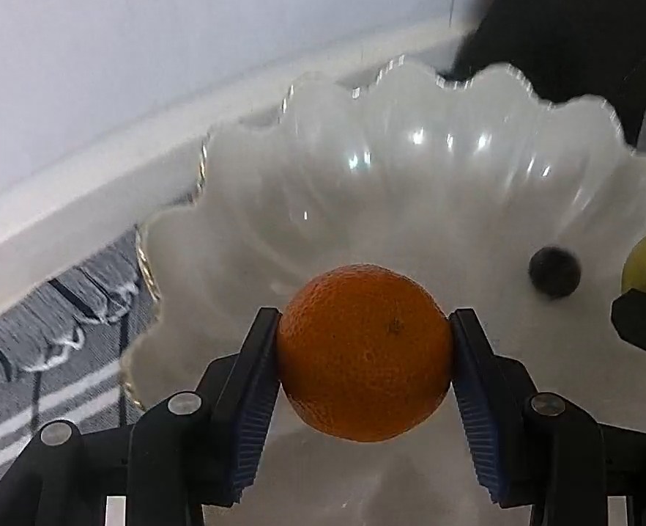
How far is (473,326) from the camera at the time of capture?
4.21 inches

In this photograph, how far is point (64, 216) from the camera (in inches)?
9.14

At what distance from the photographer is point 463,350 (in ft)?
0.326

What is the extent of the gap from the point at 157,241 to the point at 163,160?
94 millimetres

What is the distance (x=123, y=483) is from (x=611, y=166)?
0.267 meters

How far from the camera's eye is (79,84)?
7.93 inches

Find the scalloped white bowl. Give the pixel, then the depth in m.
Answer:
[518, 147], 0.244 m

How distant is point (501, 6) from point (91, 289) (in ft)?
1.048

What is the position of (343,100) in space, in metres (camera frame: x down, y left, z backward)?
(-0.090, -0.011, -0.239)

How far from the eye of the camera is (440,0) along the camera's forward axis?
0.301 m

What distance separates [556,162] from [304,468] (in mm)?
213

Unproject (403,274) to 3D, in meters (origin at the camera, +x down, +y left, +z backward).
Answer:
(0.006, -0.042, -0.233)

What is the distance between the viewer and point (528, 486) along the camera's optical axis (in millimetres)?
65

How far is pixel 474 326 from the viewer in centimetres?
10.7

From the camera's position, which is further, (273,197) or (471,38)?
(471,38)

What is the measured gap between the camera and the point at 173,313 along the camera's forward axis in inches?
6.77

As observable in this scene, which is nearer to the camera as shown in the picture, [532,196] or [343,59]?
[532,196]

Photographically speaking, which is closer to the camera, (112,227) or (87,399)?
(87,399)
